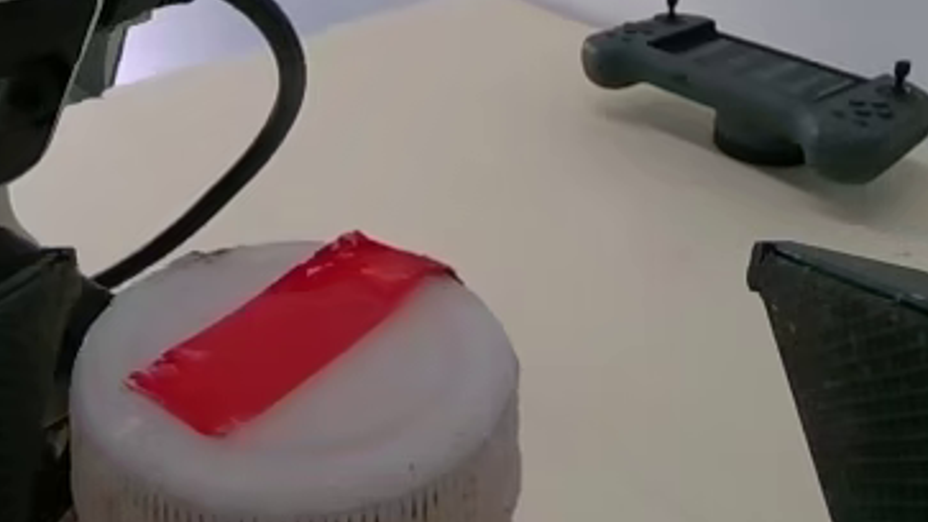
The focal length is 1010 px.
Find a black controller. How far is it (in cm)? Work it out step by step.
Position in the image: (791, 108)
Opposite edges: (585, 40), (921, 140)
Apparent size = √((921 - 585)² + (140 - 40)²) = 351 px
Actual size ≈ 21.0 cm
Distance from the camera = focal length × actual size / apparent size = 1010 × 21.0 / 351 = 60.4 cm
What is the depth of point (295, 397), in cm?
8.9
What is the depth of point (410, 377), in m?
0.091
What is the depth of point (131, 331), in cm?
10.5
